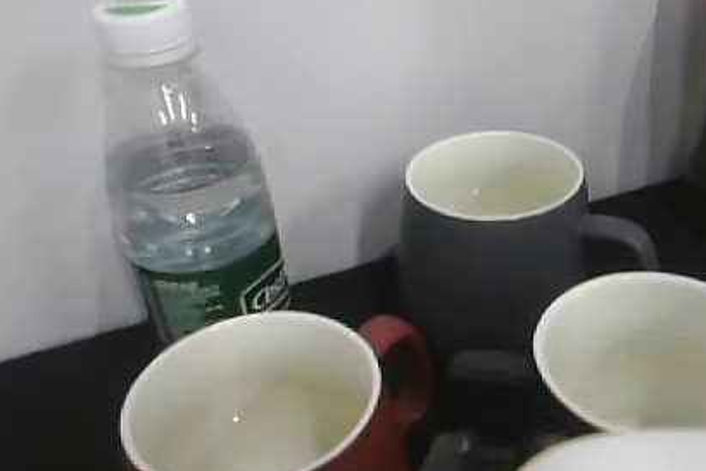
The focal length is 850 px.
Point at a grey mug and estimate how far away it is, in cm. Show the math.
Location: (499, 221)
Edges: (403, 297), (584, 180)
Span in the image = sqrt((584 - 403)^2 + (297 - 180)^2) = 216 px
Physical span ≈ 9.3 cm
Depth = focal length * physical span / span in the image = 850 * 9.3 / 216 = 36.6 cm
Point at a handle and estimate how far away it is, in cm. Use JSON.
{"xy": [387, 332], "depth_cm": 30.1}
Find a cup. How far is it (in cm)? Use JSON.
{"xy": [264, 427], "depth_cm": 29.6}
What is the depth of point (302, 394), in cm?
29.4
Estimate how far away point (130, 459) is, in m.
0.23
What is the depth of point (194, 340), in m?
0.27
